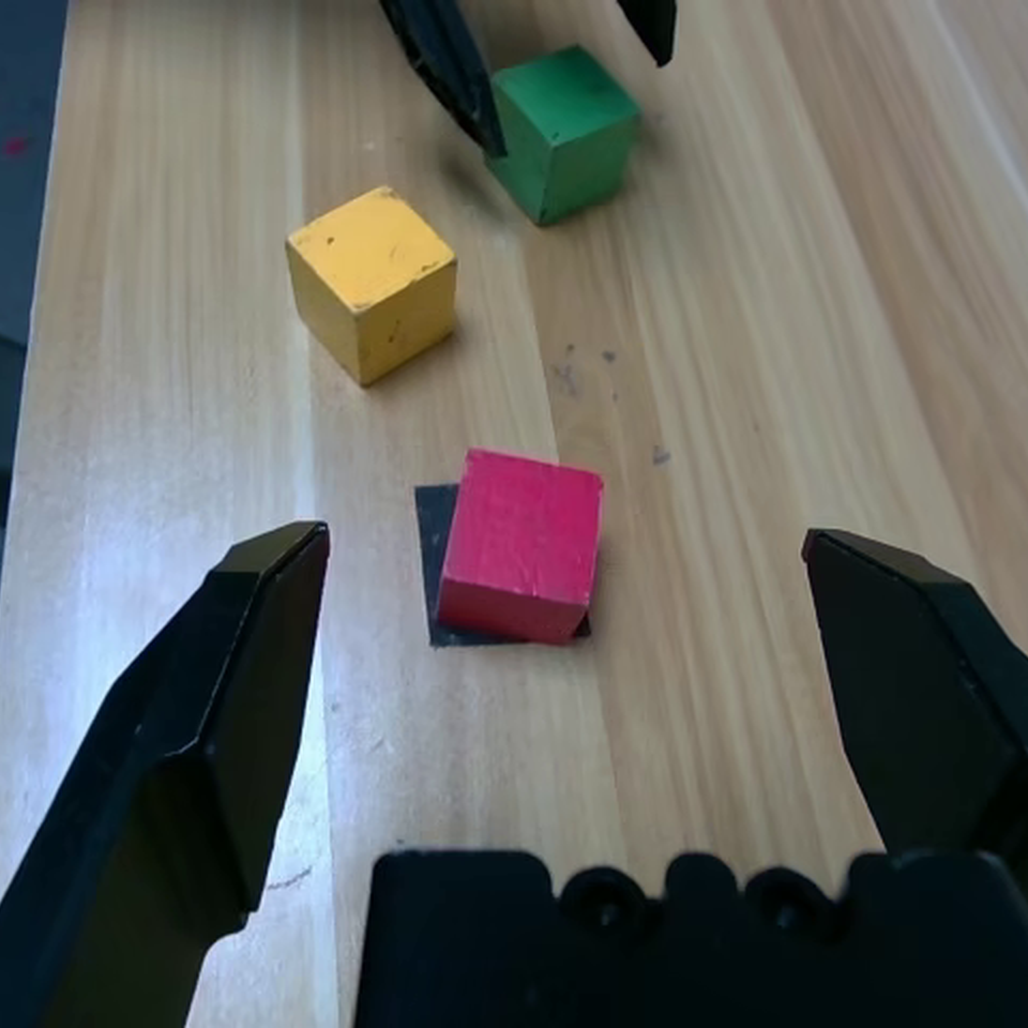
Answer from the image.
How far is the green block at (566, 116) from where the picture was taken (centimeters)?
about 30.3cm

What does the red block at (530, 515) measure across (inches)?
about 1.6in

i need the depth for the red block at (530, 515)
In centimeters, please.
about 24.2cm

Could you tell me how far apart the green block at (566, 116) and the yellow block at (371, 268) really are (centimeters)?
about 9.8cm

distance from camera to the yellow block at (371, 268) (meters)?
about 0.270m

